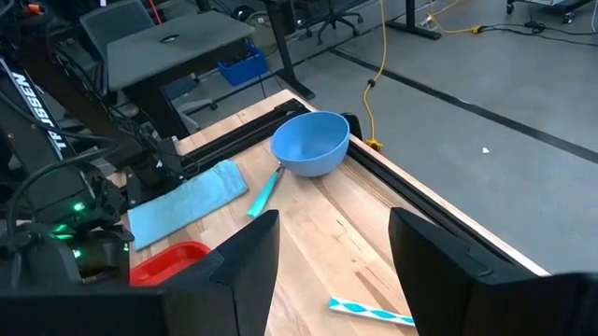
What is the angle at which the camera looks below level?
approximately 41 deg
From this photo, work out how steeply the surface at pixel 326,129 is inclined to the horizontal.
approximately 53 deg
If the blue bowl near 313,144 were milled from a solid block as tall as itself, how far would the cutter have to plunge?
approximately 2.5 in
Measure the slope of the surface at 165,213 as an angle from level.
approximately 6 deg
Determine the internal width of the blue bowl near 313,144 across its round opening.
approximately 5.5 in
